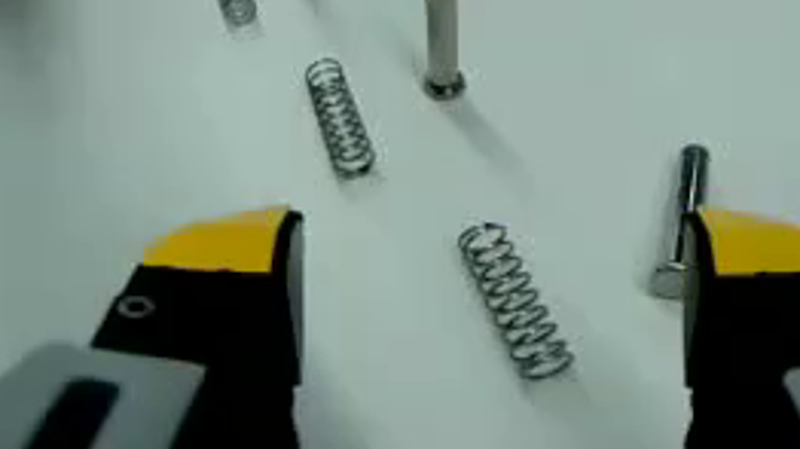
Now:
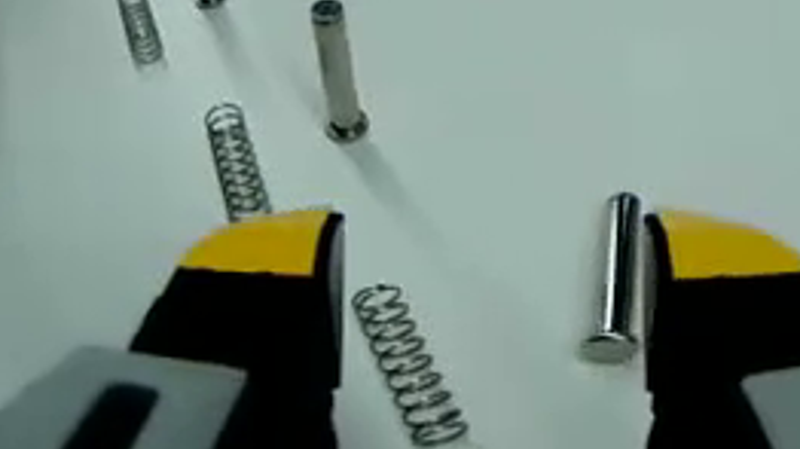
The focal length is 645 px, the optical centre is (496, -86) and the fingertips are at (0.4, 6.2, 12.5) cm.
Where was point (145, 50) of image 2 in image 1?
[238, 12]
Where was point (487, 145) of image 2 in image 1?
[575, 103]
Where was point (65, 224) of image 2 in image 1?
[153, 172]
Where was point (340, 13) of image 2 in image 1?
out of view
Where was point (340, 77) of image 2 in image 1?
[444, 37]
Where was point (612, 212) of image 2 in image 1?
[682, 161]
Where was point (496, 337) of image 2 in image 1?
[586, 272]
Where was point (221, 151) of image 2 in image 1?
[321, 104]
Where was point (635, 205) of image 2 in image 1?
[705, 158]
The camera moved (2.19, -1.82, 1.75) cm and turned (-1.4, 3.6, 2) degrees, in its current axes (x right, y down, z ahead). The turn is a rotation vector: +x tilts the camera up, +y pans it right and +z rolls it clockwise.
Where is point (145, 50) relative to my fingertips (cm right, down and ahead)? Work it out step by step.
Match in image 1: (238, 12)
Lens distortion: too large to triangulate
Depth ≈ 25.2 cm
Right of the camera ≈ -15.6 cm
Down from the camera ≈ 6.0 cm
Offset = (right, down, depth) − fingertips = (-15.6, 6.0, 25.2) − (0.4, 6.2, 12.5) = (-16.0, -0.2, 12.7) cm
Between the fingers? no
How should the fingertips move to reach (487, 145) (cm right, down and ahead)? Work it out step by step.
Match in image 1: (575, 103)
Lens distortion: small
With the camera's turn undone = (575, 103) rotated by (1.4, -3.6, -2) degrees = (540, 83)
Parallax in y = 83 − 145 = -62 px
Pixels from centre = 83 − (-86) = 169 px
Depth = (focal length × move down − pixels from centre × move ahead) / parallax = (645 × (-1.82) − 169 × 1.75) / (-62) = (-1173.9 − 295.75) / (-62) = -1469.65 / (-62) = 23.7 cm
Right of the camera ≈ -0.4 cm
Down from the camera ≈ 8.8 cm
Offset = (right, down, depth) − fingertips = (-0.4, 8.8, 23.7) − (0.4, 6.2, 12.5) = (-0.8, 2.6, 11.2) cm
Between the fingers? no
